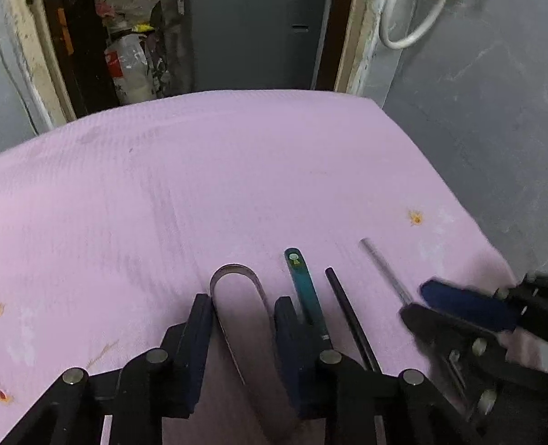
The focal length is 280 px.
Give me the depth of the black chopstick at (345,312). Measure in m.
0.126 meters
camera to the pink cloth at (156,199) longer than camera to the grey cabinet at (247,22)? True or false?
false
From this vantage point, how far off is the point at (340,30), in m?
0.586 meters
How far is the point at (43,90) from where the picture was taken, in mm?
353 millimeters
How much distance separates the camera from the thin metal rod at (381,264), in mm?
145 millimeters
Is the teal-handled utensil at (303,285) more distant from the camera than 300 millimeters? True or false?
false
